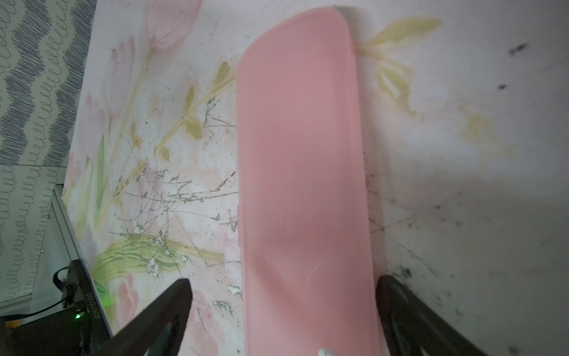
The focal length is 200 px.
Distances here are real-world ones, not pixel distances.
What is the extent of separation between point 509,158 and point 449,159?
0.018 m

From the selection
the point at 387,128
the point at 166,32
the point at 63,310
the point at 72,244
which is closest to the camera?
the point at 387,128

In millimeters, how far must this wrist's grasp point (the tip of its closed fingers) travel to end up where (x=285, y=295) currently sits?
16

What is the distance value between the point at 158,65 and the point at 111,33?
0.532 ft

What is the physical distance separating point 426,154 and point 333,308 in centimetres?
7.9

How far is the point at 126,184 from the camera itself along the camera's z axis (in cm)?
25.2

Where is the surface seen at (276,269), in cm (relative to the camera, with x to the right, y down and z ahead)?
(-0.3, 5.0, 11.1)

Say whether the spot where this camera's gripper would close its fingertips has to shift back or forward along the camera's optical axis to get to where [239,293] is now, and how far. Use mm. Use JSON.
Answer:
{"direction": "forward", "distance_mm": 51}

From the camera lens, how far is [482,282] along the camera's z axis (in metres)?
0.080

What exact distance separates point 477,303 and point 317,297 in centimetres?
6.5

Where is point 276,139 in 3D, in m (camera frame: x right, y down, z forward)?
(-0.003, -0.019, 0.116)

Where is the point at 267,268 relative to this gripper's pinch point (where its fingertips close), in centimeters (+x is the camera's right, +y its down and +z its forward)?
(-0.8, 0.0, 2.0)

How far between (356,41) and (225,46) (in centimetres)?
10.6

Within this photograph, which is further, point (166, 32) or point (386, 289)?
point (166, 32)

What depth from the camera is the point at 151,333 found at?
71 mm

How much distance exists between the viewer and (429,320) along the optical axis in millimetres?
66

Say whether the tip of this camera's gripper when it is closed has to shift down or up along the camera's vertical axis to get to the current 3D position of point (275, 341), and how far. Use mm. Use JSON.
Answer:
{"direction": "down", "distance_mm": 38}

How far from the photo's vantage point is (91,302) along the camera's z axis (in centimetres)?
28.2

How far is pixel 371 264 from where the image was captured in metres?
0.092

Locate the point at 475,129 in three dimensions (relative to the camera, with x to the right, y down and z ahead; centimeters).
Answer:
(8.1, -1.7, 8.3)

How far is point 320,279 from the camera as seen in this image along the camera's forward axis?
9.6 centimetres

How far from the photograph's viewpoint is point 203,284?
16.7 cm

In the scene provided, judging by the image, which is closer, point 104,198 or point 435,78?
point 435,78

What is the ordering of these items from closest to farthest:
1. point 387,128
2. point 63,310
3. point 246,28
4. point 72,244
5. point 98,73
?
point 387,128
point 246,28
point 63,310
point 98,73
point 72,244

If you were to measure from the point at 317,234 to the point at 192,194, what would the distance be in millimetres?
127

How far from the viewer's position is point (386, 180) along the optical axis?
100 mm

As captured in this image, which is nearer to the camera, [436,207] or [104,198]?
[436,207]
